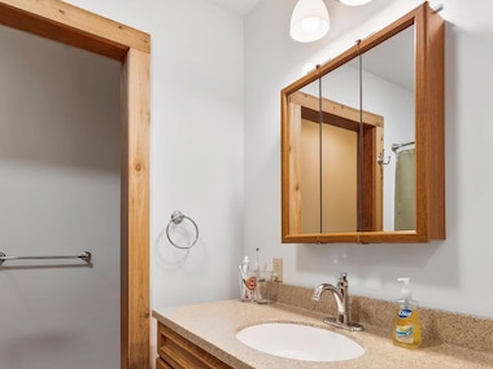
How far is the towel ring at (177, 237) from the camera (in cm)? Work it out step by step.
Edges: (181, 212), (181, 250)
Real size: about 18.6 cm
Size in pixels = 250 - 212 = 38 px
Focal length: about 320 px
Depth = focal length * real size / size in pixels = 320 * 18.6 / 38 = 156.6 cm
